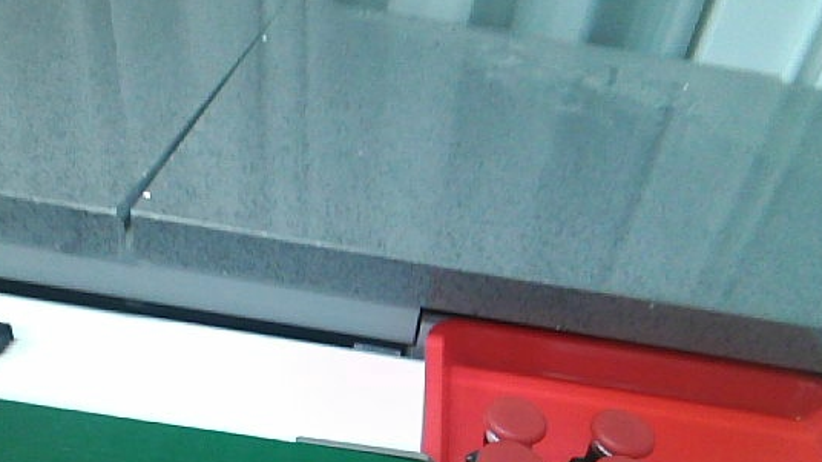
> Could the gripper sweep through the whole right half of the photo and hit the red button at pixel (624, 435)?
yes
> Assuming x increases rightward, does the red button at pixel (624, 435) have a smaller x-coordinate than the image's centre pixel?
no
